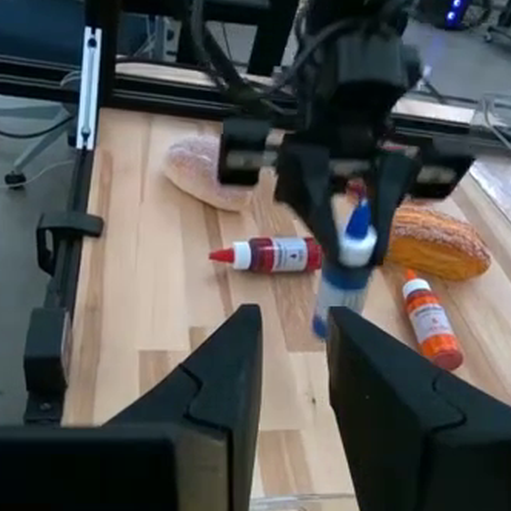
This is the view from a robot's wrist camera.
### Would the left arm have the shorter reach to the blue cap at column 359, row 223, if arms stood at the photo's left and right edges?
No.

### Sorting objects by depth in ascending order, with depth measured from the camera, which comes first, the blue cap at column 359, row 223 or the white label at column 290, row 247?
The blue cap.

